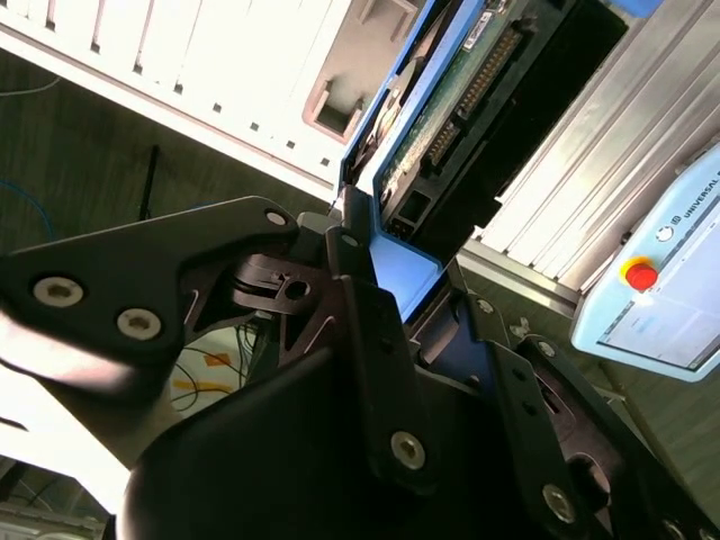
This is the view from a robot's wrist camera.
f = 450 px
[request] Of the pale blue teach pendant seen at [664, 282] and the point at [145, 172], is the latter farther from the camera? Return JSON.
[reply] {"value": true}
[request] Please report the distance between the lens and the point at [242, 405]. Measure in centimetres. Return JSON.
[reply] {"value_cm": 7}
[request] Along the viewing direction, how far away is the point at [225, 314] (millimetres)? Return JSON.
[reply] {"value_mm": 112}
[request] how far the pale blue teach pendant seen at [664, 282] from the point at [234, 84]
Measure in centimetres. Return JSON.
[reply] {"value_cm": 52}
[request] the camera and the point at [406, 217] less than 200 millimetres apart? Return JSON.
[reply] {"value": true}
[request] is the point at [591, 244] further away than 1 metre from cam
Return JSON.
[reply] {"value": false}
